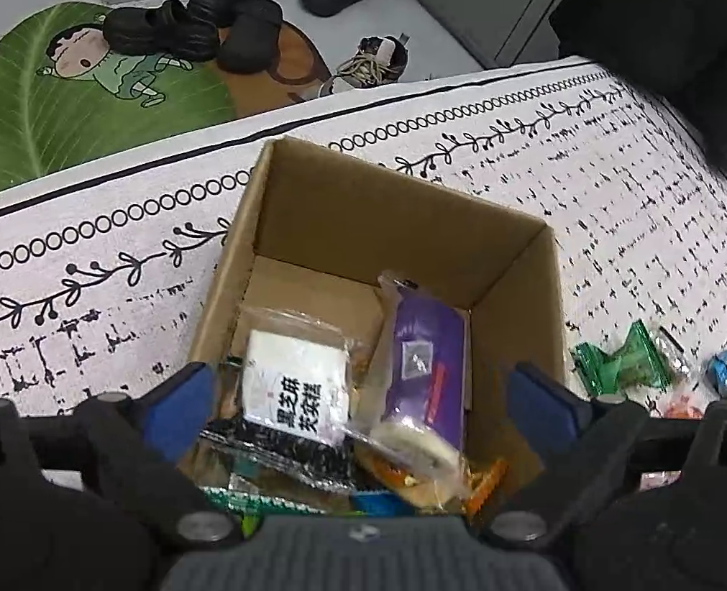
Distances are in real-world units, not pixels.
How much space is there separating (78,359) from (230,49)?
0.95m

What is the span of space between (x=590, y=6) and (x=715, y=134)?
0.869 feet

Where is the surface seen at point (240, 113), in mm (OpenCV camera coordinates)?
(-239, -348, 974)

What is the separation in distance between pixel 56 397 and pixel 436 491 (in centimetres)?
19.4

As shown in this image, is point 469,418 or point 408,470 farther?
point 469,418

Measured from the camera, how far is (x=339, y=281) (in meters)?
0.32

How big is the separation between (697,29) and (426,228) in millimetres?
478

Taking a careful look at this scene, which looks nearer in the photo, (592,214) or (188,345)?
(188,345)

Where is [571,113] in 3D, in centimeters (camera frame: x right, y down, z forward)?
(21.3, -18.1, 49.4)

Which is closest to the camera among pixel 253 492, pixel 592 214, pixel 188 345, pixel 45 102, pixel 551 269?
pixel 253 492

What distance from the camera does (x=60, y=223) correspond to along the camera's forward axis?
275mm

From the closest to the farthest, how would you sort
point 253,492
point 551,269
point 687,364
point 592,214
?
point 253,492 < point 551,269 < point 687,364 < point 592,214

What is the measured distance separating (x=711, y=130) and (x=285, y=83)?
0.84 m

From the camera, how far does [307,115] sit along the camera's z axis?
38.5cm

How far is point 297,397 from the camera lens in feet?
0.76

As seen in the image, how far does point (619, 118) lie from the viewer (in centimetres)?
52.3

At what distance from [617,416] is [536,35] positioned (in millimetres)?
1354

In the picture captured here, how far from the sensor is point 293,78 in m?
1.07

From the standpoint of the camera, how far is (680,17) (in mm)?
477

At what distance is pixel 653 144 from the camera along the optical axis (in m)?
0.52

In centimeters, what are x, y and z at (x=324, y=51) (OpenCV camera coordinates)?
(-9.3, -57.7, 117.5)

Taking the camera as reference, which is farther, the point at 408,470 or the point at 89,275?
the point at 89,275

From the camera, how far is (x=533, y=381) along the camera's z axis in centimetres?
13.0
